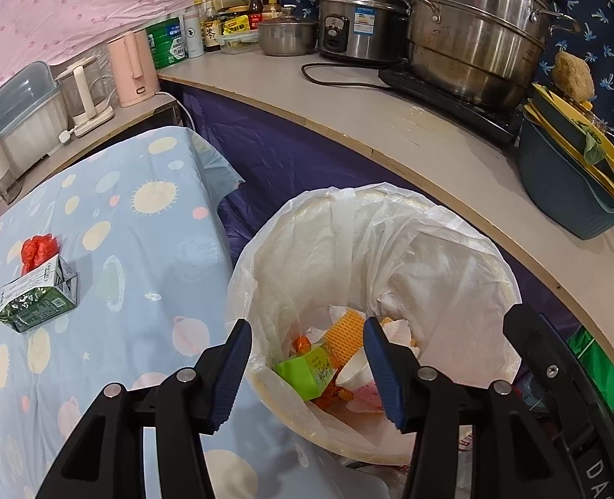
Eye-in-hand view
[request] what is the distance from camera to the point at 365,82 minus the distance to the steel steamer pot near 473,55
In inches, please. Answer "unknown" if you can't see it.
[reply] 7.7
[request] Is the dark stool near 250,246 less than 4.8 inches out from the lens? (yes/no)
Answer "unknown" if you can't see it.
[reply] unknown
